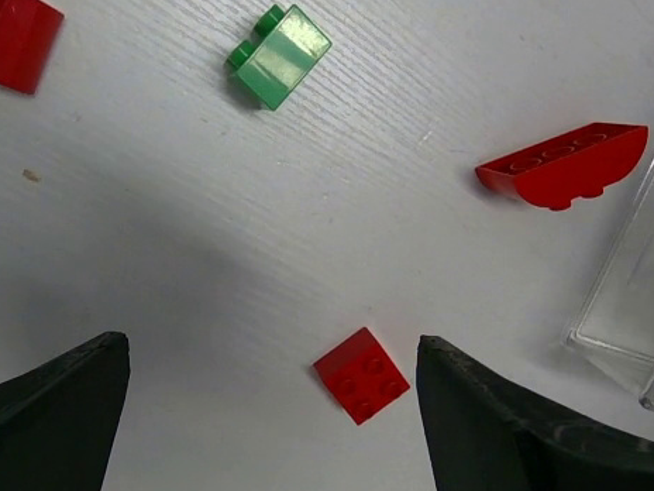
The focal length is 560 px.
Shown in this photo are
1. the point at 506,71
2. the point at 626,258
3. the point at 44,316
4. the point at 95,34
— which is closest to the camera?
the point at 95,34

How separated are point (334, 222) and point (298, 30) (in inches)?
3.34

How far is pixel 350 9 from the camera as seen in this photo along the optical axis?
230 mm

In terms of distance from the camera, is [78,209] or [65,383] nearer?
[65,383]

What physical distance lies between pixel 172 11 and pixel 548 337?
0.240 m

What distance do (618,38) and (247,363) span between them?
8.84 inches

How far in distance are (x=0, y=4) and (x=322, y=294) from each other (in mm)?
166

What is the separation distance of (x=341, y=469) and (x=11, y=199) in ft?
0.671

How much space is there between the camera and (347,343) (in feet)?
0.865

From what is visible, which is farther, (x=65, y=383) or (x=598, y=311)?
(x=598, y=311)

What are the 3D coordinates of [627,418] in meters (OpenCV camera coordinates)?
(0.176, 0.101, 0.328)

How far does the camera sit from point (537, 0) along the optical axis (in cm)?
24.9

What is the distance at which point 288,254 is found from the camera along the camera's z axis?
249mm

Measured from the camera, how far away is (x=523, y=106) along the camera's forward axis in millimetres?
260

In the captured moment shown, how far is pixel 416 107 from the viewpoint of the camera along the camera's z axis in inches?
9.73

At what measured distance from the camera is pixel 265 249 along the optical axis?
0.245m

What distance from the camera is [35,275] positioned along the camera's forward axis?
0.223 meters

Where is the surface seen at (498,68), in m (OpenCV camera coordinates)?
(0.075, -0.077, 0.252)

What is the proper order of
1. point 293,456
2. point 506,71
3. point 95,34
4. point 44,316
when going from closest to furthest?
point 95,34 → point 44,316 → point 506,71 → point 293,456

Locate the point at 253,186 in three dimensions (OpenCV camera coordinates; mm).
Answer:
(-32, -25, 237)

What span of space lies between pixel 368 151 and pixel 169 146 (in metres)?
0.085

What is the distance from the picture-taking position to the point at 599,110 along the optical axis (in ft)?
0.889

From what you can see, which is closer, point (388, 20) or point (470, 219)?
point (388, 20)
